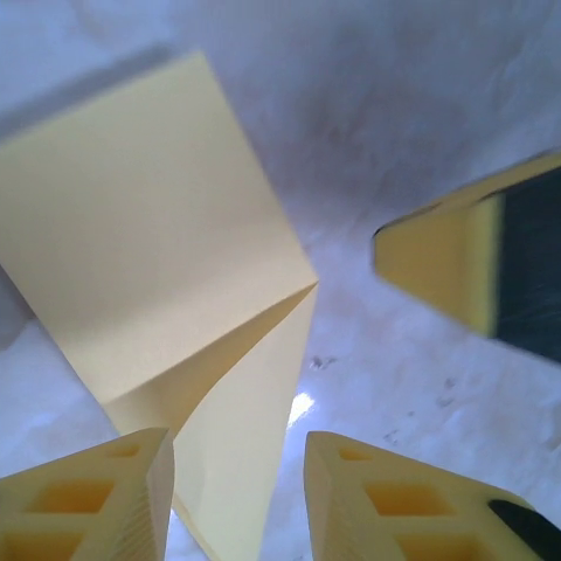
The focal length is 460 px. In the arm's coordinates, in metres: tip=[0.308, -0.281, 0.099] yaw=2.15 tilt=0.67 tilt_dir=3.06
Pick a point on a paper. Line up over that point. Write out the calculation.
Paper: at (139, 234)
Going straight down, the gripper lands at: (140, 388)
Gap right in the picture ≈ -0.003 m
Gap up in the picture ≈ 0.056 m
Picture right, in the arm's axes = (cos(yaw), sin(yaw)) = (cos(2.15), sin(2.15)) = (-0.547, 0.837)
Picture up, in the arm's axes = (-sin(yaw), cos(yaw)) = (-0.837, -0.547)
Move = gap right * picture right + gap up * picture up = -0.003 * (-0.547, 0.837) + 0.056 * (-0.837, -0.547) = (-0.045, -0.033) m
Target = tip + move = (0.308, -0.281) + (-0.045, -0.033) = (0.263, -0.314) m
Distance to move = sqrt((-0.045)^2 + (-0.033)^2) = 0.056 m
Lined up before the move (within 0.02 m)? 0.056 >= 0.02, so no
